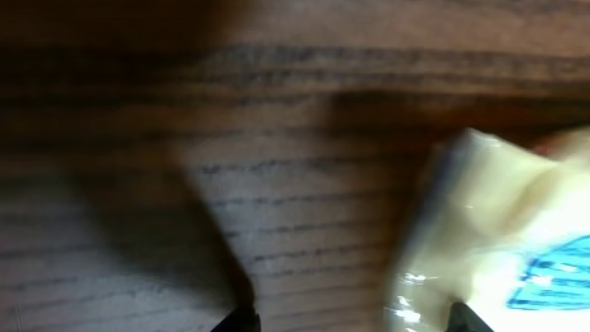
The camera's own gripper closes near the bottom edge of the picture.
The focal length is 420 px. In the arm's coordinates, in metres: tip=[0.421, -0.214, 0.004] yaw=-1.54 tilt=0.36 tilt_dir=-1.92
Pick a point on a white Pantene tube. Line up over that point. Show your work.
White Pantene tube: pixel (585, 241)
Spot straight below the gripper: (326, 293)
Offset right in the picture ≈ 0.059 m
Offset up in the picture ≈ 0.015 m
Picture right, in the arm's axes = (cos(yaw), sin(yaw)) = (cos(-1.54), sin(-1.54)) = (0.031, -1.000)
Picture up, in the arm's axes = (-sin(yaw), cos(yaw)) = (1.000, 0.031)
Move = offset right * picture right + offset up * picture up = 0.059 * (0.031, -1.000) + 0.015 * (1.000, 0.031) = (0.017, -0.059) m
Goal = tip + move = (0.421, -0.214) + (0.017, -0.059) = (0.438, -0.273) m
Distance to move = sqrt(0.017^2 + (-0.059)^2) = 0.061 m
Lined up to begin with (within 0.02 m)? 0.061 >= 0.02, so no
